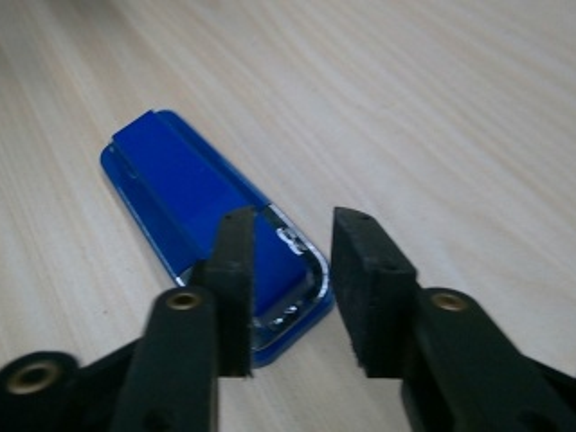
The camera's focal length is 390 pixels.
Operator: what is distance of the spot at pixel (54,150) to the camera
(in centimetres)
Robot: 20.8
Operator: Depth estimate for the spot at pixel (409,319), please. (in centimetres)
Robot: 7.3
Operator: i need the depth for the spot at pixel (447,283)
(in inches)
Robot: 6.8
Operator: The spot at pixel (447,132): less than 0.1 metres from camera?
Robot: no
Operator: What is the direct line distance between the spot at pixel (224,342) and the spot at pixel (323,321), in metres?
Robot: 0.096
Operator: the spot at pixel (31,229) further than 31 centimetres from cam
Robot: no
